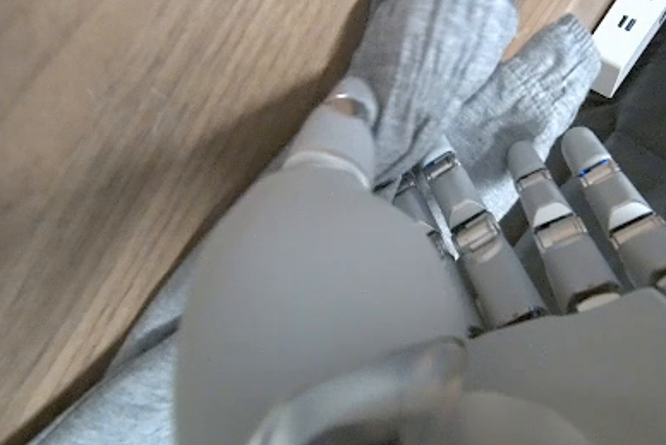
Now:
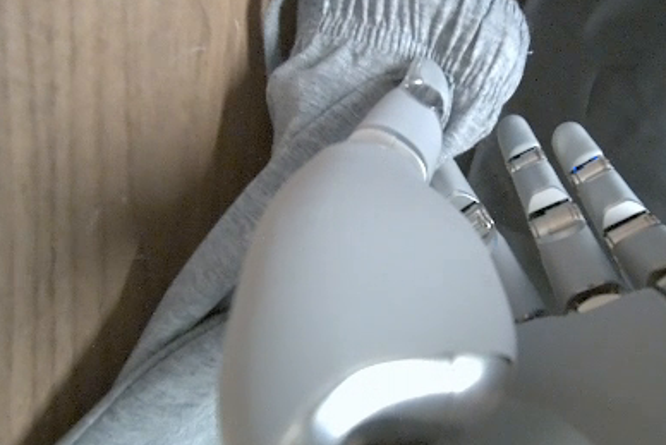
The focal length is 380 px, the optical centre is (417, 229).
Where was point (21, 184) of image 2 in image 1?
[138, 227]
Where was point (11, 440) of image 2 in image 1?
[6, 432]
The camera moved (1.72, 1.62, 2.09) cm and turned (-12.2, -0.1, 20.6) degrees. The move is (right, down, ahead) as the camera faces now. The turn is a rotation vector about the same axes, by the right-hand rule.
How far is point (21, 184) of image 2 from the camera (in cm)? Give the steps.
In image 1: (138, 227)
Lens distortion: small
With the camera's turn undone = (138, 227) rotated by (12.2, 0.1, -20.6) degrees = (143, 246)
Parallax in x = 143 − 21 = 122 px
Pixels from centre = 143 − 417 = -274 px
Depth = (focal length × move right − pixels from centre × move ahead) / parallax = (380 × 1.72 − (-274) × 2.09) / 122 = (653.6 − (-572.66)) / 122 = 1226.26 / 122 = 10.1 cm
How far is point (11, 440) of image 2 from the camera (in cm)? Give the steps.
In image 1: (6, 432)
Lens distortion: small, but non-square pixels can throw off triangulation
Depth ≈ 11.7 cm
